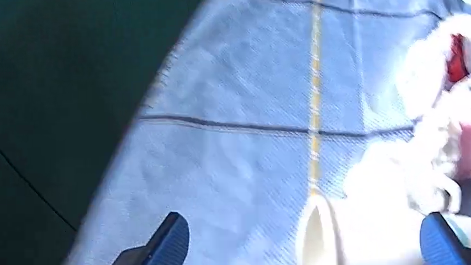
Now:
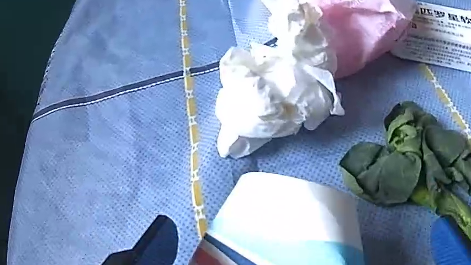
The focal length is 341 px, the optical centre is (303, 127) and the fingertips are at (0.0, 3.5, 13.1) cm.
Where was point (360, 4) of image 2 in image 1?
out of view
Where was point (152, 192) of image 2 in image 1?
[263, 240]
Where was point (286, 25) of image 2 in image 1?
[436, 138]
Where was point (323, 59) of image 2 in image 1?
[451, 169]
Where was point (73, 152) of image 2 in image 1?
[184, 172]
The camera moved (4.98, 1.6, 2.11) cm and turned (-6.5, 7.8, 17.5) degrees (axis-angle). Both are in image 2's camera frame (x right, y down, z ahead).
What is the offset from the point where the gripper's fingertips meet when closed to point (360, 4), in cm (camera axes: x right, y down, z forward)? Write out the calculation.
Same point in image 1: out of view, so can't triangulate
Estimated depth ≈ 16.3 cm
Right of the camera ≈ 2.9 cm
Down from the camera ≈ -6.2 cm
From the fingertips = (right, down, depth) - fingertips = (2.9, -6.2, 16.3) - (0.0, 3.5, 13.1) = (2.9, -9.7, 3.2) cm
Between the fingers? no
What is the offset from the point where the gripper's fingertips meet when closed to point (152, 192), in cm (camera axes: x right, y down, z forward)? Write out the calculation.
Same point in image 1: (263, 240)
Lens distortion: too large to triangulate
Estimated depth ≈ 16.6 cm
Right of the camera ≈ -8.0 cm
Down from the camera ≈ 3.4 cm
From the fingertips = (right, down, depth) - fingertips = (-8.0, 3.4, 16.6) - (0.0, 3.5, 13.1) = (-8.0, -0.1, 3.5) cm
Between the fingers? no
